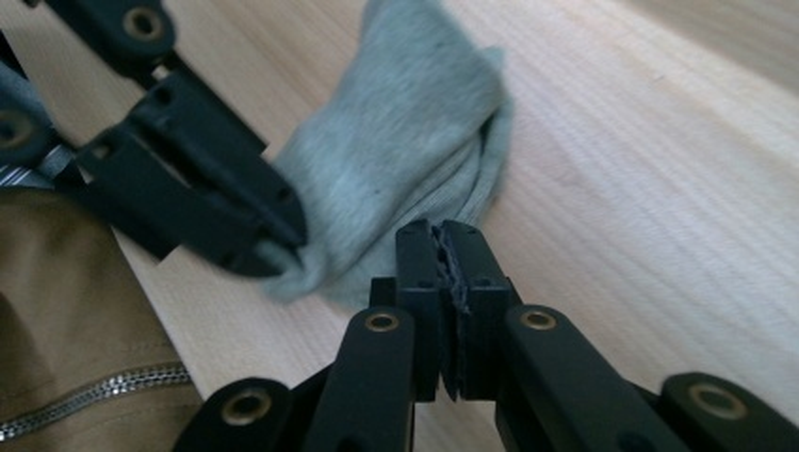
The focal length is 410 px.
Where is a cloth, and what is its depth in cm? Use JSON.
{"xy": [392, 159], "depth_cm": 8.6}
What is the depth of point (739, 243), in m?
0.10
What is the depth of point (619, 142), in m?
0.11
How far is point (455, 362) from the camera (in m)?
0.07
